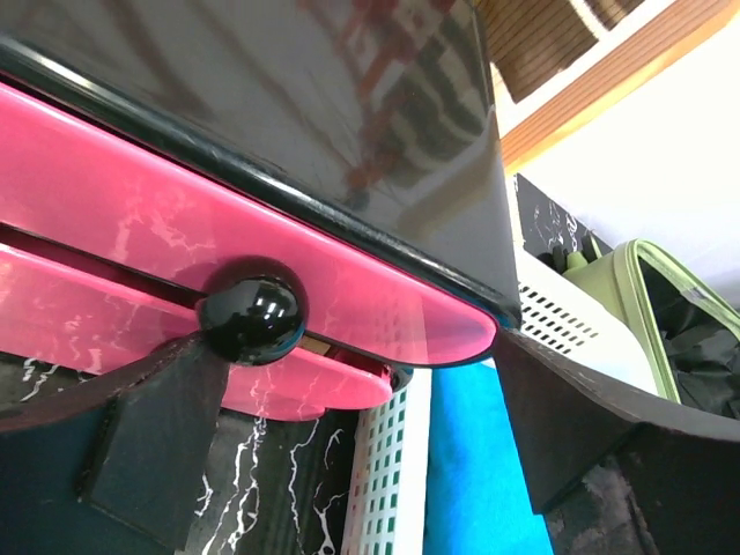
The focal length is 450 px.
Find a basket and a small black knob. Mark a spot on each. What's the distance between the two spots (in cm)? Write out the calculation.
Basket: pixel (384, 525), depth ≈ 21.2 cm
Small black knob: pixel (252, 323), depth ≈ 11.7 cm
Offset in the image plane ≈ 11.1 cm
Depth offset = 21.2 - 11.7 = 9.5 cm
Total distance = √(offset in the image plane² + depth offset²) = √(11.1² + 9.5²) = 14.6 cm
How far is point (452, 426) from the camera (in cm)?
24.1
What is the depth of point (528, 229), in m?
0.59
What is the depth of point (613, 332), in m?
0.38
